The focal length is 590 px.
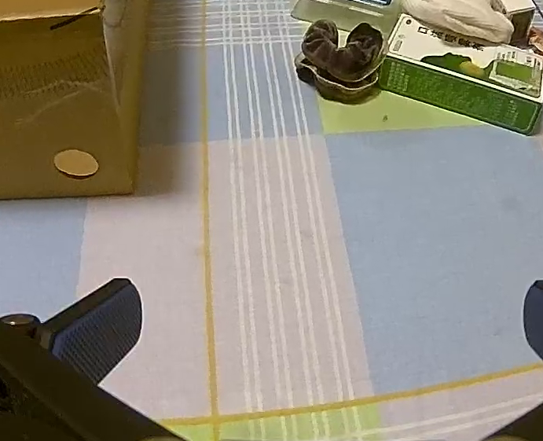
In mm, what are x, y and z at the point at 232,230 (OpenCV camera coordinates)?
(-22, 6, 329)

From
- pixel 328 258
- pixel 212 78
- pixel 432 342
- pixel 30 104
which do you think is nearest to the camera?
pixel 30 104

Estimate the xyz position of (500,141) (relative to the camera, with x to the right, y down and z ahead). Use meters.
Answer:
(0.155, -0.052, 0.374)

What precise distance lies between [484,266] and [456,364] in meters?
0.06

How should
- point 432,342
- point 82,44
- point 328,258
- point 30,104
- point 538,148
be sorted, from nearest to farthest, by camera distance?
point 82,44
point 30,104
point 432,342
point 328,258
point 538,148

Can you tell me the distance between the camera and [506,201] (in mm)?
345

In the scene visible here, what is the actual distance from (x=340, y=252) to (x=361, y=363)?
6.6cm

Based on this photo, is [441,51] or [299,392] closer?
[299,392]

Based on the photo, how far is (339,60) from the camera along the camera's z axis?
0.37 meters

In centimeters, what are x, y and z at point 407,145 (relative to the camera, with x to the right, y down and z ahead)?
(8.8, -4.8, 37.0)

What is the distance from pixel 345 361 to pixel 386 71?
0.668 feet

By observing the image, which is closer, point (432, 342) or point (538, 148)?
point (432, 342)

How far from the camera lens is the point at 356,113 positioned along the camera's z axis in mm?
386

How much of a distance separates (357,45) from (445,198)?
119 mm

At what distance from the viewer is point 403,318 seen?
0.983ft

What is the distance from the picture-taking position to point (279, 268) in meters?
0.32

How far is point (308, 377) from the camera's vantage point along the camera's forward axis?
0.28 meters

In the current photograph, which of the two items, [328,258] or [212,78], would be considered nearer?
[328,258]

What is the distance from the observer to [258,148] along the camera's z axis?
1.202 ft

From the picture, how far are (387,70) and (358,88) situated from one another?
0.085 feet

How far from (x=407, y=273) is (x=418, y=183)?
2.58 inches

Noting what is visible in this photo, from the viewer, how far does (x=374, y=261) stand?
32.0 cm

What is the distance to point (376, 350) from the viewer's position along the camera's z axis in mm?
290
